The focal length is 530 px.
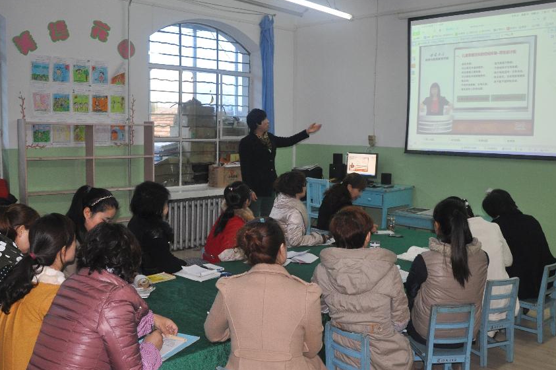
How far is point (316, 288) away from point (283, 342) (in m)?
0.24

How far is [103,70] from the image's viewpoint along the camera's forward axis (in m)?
5.91

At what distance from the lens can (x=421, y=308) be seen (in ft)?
9.87

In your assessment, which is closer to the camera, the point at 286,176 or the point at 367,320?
the point at 367,320

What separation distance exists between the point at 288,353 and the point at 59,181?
4.48 m

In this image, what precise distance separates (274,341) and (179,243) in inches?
188

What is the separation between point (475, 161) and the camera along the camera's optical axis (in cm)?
615

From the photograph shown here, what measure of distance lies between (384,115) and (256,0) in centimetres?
233

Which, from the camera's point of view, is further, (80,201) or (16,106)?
(16,106)

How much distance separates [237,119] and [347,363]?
5.54m

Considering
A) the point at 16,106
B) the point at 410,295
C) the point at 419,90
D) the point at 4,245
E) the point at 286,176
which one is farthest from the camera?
the point at 419,90

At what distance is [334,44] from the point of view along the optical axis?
748cm

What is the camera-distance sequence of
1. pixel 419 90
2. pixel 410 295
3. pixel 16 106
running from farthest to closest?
1. pixel 419 90
2. pixel 16 106
3. pixel 410 295

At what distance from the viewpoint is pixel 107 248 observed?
191 centimetres

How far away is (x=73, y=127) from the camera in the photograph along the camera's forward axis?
18.9 ft

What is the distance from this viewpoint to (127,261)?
1952 mm

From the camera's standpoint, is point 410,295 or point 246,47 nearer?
point 410,295

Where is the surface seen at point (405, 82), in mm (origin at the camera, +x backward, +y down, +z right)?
(-6722, -1298, 1611)

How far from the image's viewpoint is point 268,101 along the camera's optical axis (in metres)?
7.58

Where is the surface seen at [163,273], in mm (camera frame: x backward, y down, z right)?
(-3136, 522, -680)

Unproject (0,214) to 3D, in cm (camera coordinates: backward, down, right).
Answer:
(-256, 14, -135)

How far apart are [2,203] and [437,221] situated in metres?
4.31

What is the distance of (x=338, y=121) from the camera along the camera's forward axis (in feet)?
24.7
